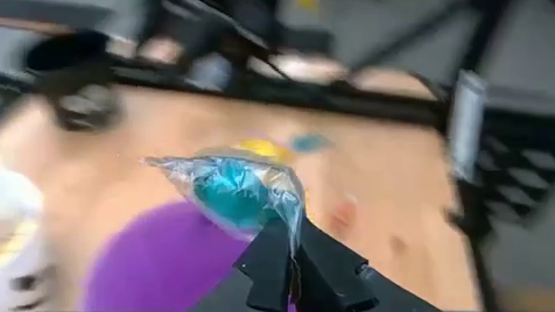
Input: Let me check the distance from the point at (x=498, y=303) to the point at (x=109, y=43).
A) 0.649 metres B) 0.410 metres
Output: A
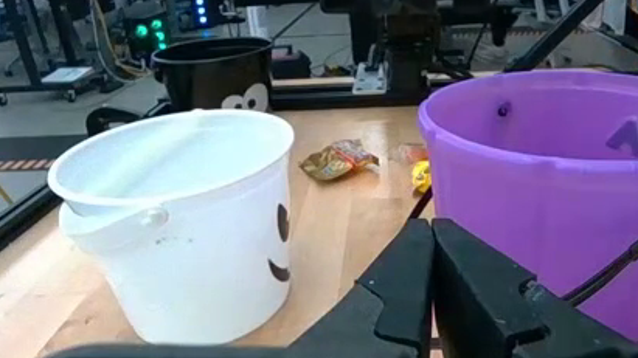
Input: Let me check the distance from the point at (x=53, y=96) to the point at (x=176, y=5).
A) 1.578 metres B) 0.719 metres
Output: A
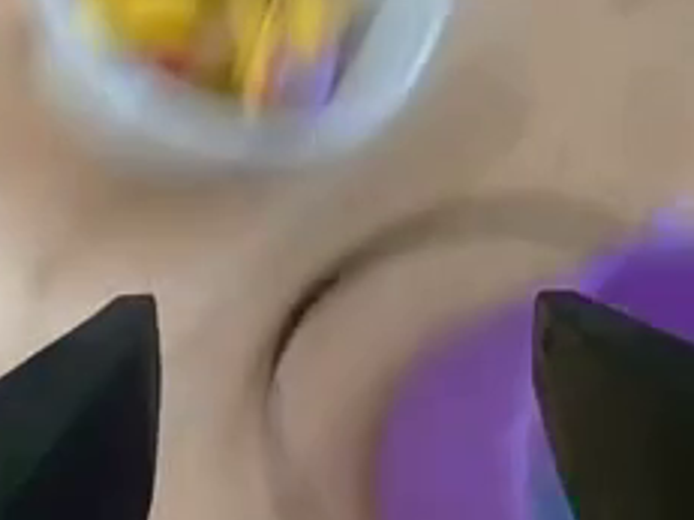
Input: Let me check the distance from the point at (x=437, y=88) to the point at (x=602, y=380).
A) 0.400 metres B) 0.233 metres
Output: A
